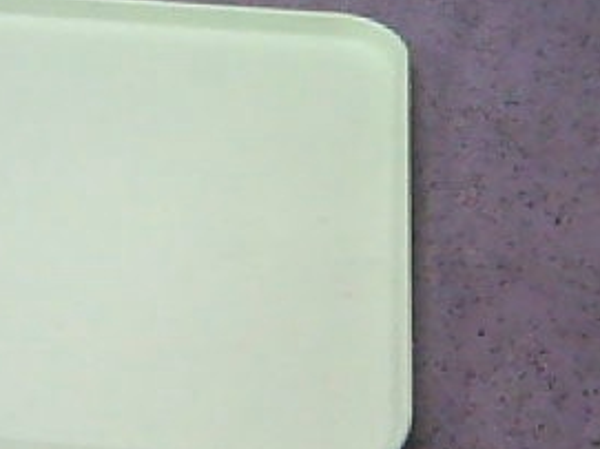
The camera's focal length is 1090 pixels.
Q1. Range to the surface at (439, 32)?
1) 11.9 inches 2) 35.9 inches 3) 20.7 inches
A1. 3) 20.7 inches

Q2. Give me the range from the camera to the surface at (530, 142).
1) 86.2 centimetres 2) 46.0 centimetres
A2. 2) 46.0 centimetres

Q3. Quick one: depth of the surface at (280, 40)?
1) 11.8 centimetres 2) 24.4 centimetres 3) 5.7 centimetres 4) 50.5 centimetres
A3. 4) 50.5 centimetres

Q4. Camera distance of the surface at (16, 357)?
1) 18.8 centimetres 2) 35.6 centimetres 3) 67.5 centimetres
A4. 2) 35.6 centimetres

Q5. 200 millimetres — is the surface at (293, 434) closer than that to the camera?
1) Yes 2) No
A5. 2) No

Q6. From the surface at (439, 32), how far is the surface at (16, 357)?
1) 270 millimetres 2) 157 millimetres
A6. 1) 270 millimetres

